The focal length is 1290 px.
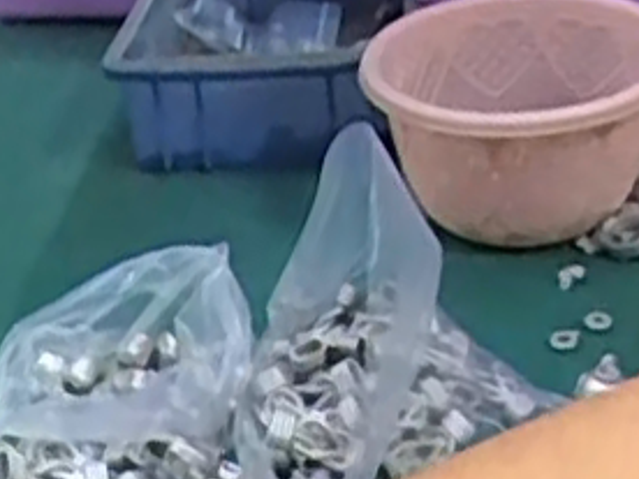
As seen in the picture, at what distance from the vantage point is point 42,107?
883mm

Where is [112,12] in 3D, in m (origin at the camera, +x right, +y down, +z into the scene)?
(-0.148, -0.163, 0.913)

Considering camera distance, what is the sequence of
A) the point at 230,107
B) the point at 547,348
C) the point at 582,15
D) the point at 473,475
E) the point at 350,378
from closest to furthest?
the point at 473,475, the point at 350,378, the point at 547,348, the point at 582,15, the point at 230,107

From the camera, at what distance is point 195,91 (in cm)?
72.6

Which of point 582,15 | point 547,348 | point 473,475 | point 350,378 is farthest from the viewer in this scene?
point 582,15

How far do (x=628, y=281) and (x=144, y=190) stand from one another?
27.4 cm

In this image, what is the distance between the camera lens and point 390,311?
541 millimetres

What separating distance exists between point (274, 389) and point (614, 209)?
0.764ft

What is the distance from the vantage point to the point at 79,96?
0.872 meters

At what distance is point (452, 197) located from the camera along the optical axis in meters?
0.647

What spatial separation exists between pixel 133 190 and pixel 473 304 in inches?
9.33

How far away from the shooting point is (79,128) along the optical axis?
829mm

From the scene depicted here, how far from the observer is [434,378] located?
517mm

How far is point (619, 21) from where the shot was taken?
2.129 ft

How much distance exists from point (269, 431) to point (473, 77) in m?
0.307

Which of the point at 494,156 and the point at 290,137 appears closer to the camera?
the point at 494,156

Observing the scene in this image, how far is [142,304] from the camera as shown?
53.3cm

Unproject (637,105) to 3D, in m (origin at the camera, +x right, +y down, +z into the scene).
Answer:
(0.133, -0.056, 0.551)

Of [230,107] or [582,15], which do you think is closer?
[582,15]

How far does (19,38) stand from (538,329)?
56.9 cm

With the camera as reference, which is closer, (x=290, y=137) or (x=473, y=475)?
(x=473, y=475)

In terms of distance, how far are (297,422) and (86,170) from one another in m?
0.354

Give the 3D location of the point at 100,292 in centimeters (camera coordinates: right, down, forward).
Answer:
(-9.2, 2.2, 53.6)
